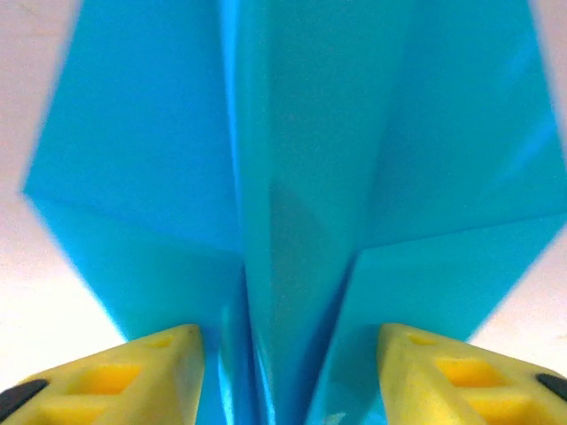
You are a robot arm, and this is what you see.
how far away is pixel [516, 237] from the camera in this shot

Maybe 99 mm.

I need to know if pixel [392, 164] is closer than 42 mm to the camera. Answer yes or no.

No

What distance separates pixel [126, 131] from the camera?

Its depth is about 102 mm.

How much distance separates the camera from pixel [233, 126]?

About 99 mm.

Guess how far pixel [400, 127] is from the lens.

Its depth is about 98 mm.

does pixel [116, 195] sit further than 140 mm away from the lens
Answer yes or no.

No

